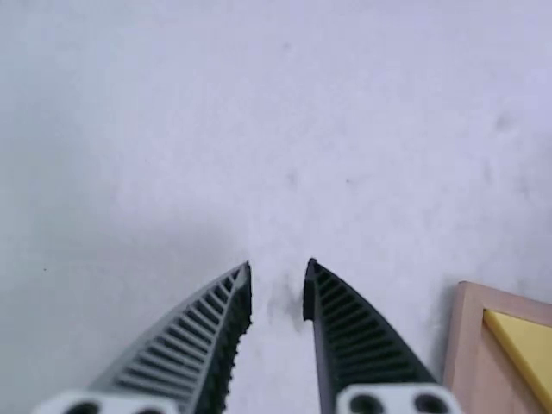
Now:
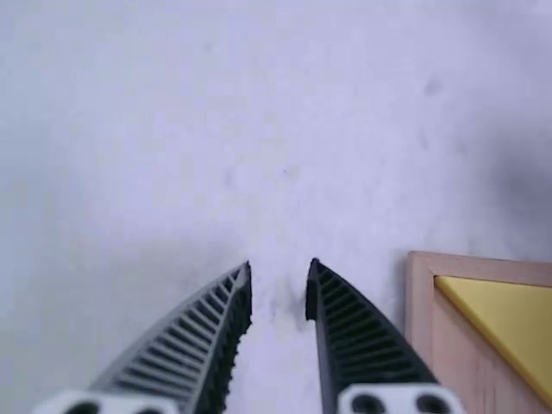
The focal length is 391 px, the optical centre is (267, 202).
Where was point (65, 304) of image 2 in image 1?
[110, 277]
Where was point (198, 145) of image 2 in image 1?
[264, 141]
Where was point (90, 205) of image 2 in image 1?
[148, 183]
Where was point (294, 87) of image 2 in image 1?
[366, 100]
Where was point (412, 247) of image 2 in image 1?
[464, 277]
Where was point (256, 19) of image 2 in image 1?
[337, 26]
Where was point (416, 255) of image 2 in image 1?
[467, 286]
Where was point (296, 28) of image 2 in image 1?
[375, 43]
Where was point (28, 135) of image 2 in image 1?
[95, 103]
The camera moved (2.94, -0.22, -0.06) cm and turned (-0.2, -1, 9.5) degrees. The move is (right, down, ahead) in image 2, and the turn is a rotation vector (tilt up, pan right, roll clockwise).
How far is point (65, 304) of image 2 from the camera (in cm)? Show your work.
Match in image 1: (110, 277)
Lens distortion: small
Without the rotation = (110, 277) rotated by (0.2, 1, -9.5) degrees = (132, 299)
Shift in x = 132 - 65 = 67 px
Pixels from centre = 132 - 267 = -135 px
Depth = (focal length * move right - pixels from centre * move ahead) / shift = (391 * 2.94 - (-135) * (-0.06)) / 67 = (1149.54 - 8.1) / 67 = 1141.44 / 67 = 17.0 cm
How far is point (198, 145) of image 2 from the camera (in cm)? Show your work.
Match in image 1: (264, 141)
Lens distortion: small
Without the rotation = (264, 141) rotated by (0.2, 1, -9.5) degrees = (261, 140)
Shift in x = 261 - 198 = 63 px
Pixels from centre = 261 - 267 = -6 px
Depth = (focal length * move right - pixels from centre * move ahead) / shift = (391 * 2.94 - (-6) * (-0.06)) / 63 = (1149.54 - 0.36) / 63 = 1149.18 / 63 = 18.2 cm
